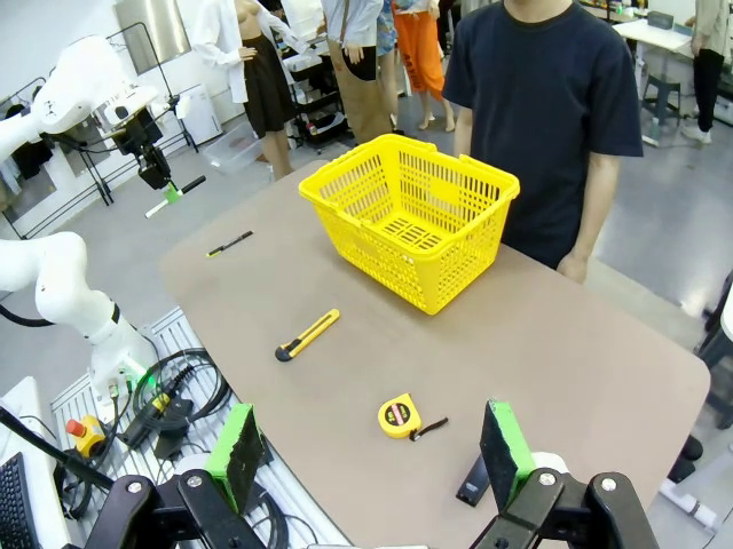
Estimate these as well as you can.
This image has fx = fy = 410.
**Question:** What distance separates the spot at pixel 491,31 from the spot at pixel 428,445?
1. 74 cm 2. 163 cm
**Answer:** 1.

**Question:** I need to know: is the spot at pixel 680,483 nearer the camera than the spot at pixel 111,166 is?
1. No 2. Yes
**Answer:** 2.

**Question:** The spot at pixel 651,111 and the spot at pixel 592,350: which one is nearer to the camera?
1. the spot at pixel 592,350 2. the spot at pixel 651,111
**Answer:** 1.

